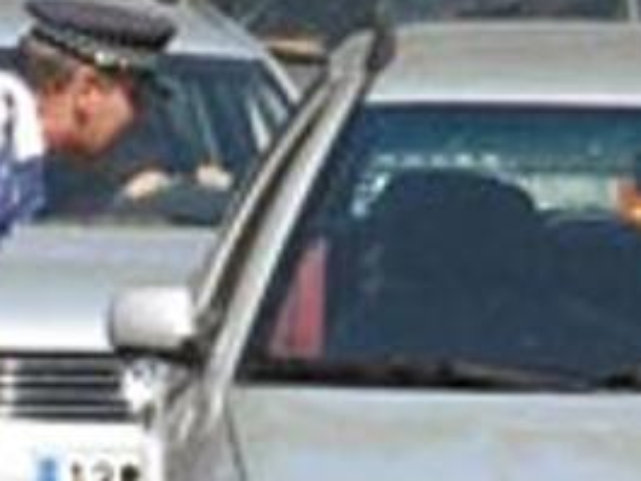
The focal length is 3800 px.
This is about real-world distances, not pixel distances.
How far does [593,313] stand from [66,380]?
3.12 meters

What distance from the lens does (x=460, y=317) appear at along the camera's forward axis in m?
6.39

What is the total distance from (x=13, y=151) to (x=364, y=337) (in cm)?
69

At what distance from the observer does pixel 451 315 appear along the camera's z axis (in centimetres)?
640

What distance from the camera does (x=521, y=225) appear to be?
660 cm

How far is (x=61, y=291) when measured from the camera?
31.3ft

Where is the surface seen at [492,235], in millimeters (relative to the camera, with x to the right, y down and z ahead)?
(297, -8, 6569)

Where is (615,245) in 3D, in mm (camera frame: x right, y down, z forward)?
(511, 8, 6582)

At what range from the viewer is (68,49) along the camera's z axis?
251 inches

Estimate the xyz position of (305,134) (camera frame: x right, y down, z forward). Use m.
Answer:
(-0.03, -0.19, 6.92)

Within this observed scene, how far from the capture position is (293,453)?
5743 millimetres

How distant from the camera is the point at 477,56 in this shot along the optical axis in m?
7.14

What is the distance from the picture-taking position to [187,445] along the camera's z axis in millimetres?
6134

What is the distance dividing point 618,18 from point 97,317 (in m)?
4.85

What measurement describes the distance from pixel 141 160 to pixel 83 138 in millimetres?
4260

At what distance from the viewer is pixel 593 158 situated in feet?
22.1

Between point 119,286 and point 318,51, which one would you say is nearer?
point 119,286

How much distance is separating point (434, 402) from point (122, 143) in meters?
4.76

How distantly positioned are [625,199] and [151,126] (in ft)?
14.1
